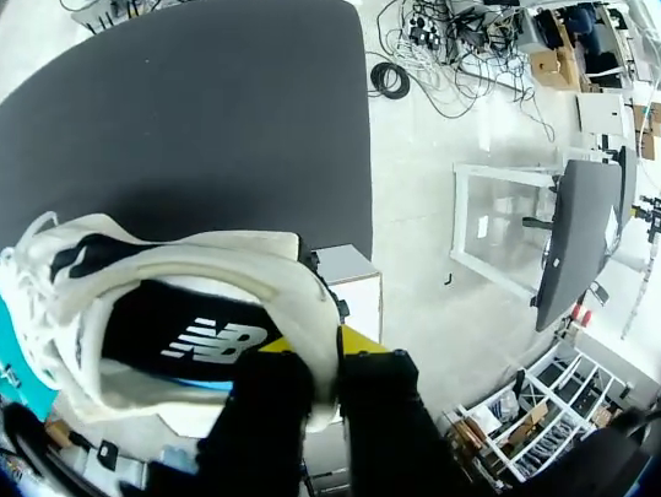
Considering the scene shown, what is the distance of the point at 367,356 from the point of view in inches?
3.34

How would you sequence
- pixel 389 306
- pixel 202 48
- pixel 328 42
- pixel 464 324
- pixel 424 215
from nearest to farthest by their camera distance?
pixel 202 48 → pixel 328 42 → pixel 424 215 → pixel 389 306 → pixel 464 324

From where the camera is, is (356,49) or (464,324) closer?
(356,49)

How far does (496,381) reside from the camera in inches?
95.39

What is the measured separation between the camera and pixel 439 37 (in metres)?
0.94

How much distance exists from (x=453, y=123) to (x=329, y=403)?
148.8cm

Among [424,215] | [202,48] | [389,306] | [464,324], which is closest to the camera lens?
[202,48]

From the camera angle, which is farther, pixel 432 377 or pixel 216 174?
pixel 432 377

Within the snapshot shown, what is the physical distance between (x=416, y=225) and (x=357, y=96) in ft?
3.58

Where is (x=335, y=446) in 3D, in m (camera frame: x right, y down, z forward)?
(0.063, 1.865, 1.911)

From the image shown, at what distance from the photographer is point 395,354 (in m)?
0.09

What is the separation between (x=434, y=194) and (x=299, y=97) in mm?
1166

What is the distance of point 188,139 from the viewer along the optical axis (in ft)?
0.91

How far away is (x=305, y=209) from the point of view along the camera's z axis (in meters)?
0.35

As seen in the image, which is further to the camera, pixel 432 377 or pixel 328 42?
pixel 432 377

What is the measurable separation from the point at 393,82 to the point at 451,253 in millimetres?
1012

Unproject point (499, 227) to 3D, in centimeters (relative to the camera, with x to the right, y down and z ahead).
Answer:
(116.7, -12.7, 150.2)

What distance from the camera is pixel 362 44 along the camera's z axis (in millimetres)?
290

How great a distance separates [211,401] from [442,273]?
5.167ft

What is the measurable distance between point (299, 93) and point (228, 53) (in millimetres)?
118

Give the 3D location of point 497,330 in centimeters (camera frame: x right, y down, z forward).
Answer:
(155.6, 78.5, 196.3)

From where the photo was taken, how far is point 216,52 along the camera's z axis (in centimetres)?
24.5

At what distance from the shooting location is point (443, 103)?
113.2cm
